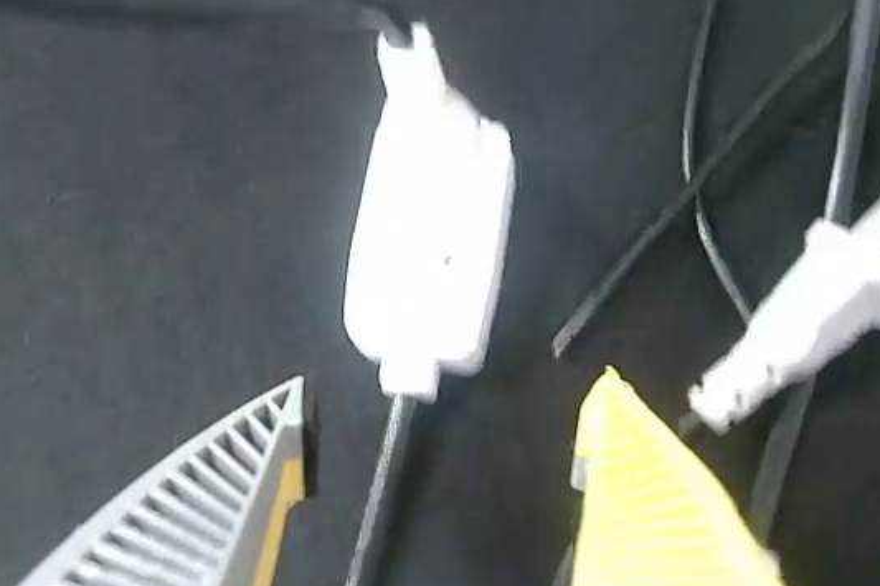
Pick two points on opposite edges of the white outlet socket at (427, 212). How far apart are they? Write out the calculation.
True span ≈ 3.1 cm
Edge pixels: (363, 204), (507, 224)
Span in pixels = √((507 - 363)² + (224 - 204)²) = 145 px
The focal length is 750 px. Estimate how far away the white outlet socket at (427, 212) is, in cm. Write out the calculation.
Depth = focal length × true span / span in pixels = 750 × 3.1 / 145 = 16.0 cm
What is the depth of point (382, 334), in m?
0.158
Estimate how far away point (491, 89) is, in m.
0.192
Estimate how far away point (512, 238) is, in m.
0.176
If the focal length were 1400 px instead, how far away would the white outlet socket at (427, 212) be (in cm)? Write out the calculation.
Depth = focal length × true span / span in pixels = 1400 × 3.1 / 145 = 29.9 cm
